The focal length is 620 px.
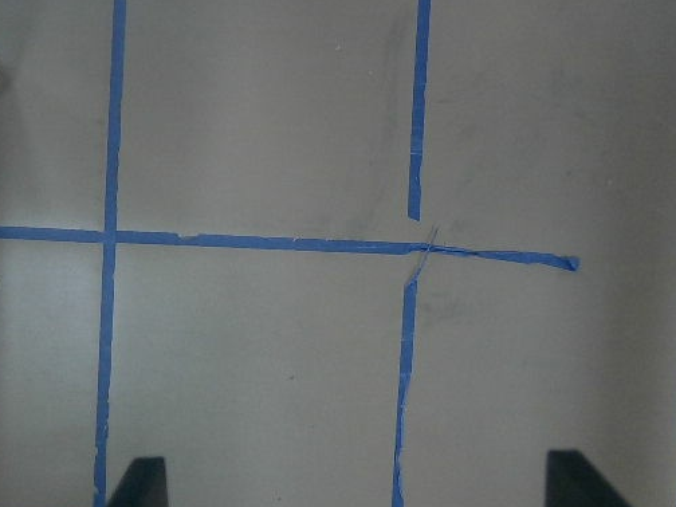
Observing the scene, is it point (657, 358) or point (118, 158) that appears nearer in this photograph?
point (118, 158)

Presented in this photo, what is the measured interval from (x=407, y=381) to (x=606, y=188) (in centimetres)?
22.6

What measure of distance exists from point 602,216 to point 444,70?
0.175m

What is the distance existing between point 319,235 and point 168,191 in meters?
0.127

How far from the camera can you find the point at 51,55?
0.481 meters

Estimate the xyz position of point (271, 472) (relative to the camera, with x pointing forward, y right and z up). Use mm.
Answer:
(512, -55, -180)

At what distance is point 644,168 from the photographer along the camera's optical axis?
51.7 cm

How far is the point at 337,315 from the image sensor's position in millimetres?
508

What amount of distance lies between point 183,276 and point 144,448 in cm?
14.5

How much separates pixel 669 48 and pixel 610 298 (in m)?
0.207

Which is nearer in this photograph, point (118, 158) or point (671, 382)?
point (118, 158)

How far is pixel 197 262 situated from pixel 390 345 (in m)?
0.171

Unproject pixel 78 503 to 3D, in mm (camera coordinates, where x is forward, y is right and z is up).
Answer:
(504, -213, -206)

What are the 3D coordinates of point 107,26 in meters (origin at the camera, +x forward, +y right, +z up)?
(0.482, -0.182, 0.181)

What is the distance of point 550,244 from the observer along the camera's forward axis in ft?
1.692

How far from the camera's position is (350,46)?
0.496 metres

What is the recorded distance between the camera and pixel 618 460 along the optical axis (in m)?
0.530

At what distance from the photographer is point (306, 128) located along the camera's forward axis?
19.58 inches

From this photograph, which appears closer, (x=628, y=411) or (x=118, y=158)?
(x=118, y=158)

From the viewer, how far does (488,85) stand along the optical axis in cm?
50.5

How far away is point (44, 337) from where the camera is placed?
494 mm
